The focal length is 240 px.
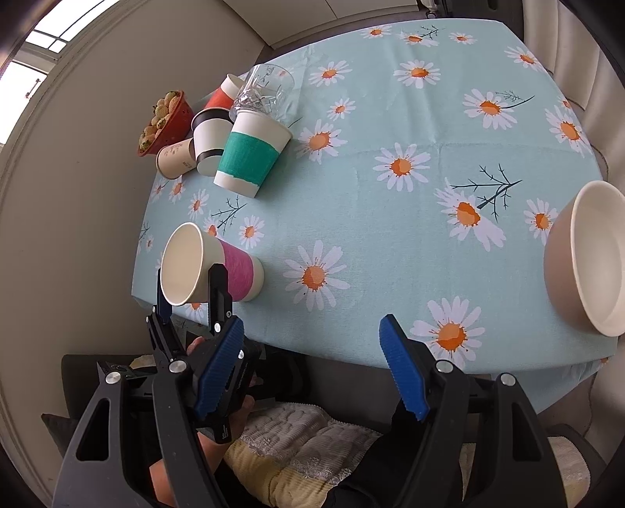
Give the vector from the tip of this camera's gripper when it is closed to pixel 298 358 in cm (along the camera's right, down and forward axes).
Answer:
(-3.4, 24.2, 50.7)

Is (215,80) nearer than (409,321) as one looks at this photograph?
No

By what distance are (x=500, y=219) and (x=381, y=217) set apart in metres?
0.108

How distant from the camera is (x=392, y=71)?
0.222 metres

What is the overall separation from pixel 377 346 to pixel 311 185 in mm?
171

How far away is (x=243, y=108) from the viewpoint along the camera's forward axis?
9.80 inches

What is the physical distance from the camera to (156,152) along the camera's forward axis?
16.76 inches

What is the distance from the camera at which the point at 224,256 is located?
20.1 centimetres

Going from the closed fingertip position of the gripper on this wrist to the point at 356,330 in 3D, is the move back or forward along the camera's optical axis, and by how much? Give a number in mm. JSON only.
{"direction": "forward", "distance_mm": 66}

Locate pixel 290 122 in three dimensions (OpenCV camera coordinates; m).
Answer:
(-0.026, -0.185, 0.284)

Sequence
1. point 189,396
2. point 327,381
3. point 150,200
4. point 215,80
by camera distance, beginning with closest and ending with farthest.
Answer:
point 189,396
point 150,200
point 327,381
point 215,80

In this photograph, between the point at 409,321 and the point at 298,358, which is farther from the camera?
the point at 298,358

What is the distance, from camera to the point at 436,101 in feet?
0.623

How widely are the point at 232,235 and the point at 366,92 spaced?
248mm

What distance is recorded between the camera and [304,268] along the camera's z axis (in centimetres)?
23.1

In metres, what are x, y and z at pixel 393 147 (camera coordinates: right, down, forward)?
(0.082, -0.110, 0.208)

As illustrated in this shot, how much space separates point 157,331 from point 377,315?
0.226 metres

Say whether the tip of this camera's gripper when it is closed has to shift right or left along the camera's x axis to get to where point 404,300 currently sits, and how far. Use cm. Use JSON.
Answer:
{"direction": "right", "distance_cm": 7.5}

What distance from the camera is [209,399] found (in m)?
0.069

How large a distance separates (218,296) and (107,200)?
0.735 metres

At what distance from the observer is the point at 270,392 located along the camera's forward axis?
276 mm

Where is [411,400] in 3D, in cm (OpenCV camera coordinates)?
(3.6, 5.0, 6.9)

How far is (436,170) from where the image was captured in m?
0.184

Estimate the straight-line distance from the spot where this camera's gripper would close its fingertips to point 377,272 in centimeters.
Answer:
9.1

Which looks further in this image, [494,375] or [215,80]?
[215,80]

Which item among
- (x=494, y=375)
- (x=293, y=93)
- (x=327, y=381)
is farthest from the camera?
(x=327, y=381)

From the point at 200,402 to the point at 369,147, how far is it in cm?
24.5
